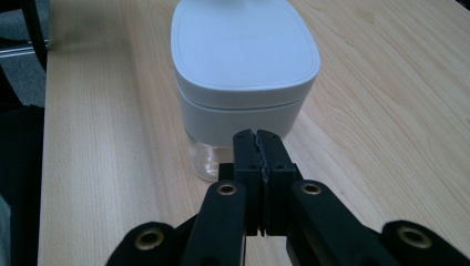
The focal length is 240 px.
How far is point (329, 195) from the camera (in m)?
0.068
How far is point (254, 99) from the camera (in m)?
0.115
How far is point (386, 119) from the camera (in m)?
0.251
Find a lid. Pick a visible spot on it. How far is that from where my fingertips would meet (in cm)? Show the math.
Where the fingertips would meet: at (253, 151), depth ≈ 11.2 cm
Lid: at (245, 54), depth ≈ 11.9 cm
Forward = object depth - fingertip depth = 11.9 - 11.2 = 0.7 cm
Right of the fingertips ≈ -0.3 cm
Down from the fingertips ≈ -4.7 cm
Straight-line distance = √(forward² + right² + down²) = √(0.7² + (-0.3)² + (-4.7)²) = 4.8 cm
